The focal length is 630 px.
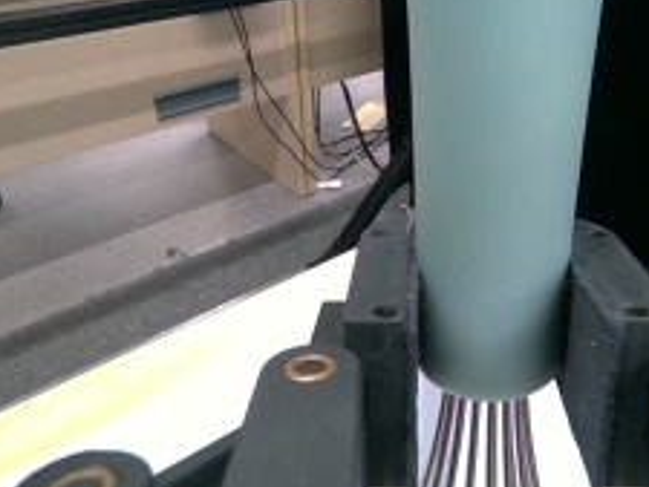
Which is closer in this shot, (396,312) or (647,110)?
(396,312)

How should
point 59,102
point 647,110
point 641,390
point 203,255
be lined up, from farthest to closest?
point 203,255 > point 59,102 > point 647,110 > point 641,390

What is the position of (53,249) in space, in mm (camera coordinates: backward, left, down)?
(-1785, 708, 15)

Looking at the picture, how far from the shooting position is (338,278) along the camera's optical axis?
61.2 centimetres

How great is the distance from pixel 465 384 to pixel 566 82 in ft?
0.153

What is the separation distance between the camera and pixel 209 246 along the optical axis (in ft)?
5.772

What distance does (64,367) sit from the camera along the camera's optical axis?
1.443 meters

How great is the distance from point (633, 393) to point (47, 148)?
1548mm

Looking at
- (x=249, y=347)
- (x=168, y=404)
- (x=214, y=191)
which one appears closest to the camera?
(x=168, y=404)

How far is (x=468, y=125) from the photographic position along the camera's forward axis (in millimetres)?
76

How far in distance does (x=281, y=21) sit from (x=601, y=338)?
5.428 ft

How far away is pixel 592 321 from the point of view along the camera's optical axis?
0.081 metres

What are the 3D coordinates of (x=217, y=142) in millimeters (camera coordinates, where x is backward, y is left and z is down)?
(-2248, 359, -351)

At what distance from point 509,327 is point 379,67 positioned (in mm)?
1862

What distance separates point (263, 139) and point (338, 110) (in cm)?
36.1

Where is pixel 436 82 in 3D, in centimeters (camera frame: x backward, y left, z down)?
(-7.7, -1.4, -2.0)

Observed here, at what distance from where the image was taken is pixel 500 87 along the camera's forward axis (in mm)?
73

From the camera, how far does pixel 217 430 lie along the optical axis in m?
0.466

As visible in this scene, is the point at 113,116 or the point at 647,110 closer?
the point at 647,110

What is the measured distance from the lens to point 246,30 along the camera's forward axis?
157.9 centimetres

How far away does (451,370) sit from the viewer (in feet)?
0.308

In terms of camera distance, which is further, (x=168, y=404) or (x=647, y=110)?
(x=647, y=110)

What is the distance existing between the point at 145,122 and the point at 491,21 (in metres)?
1.578
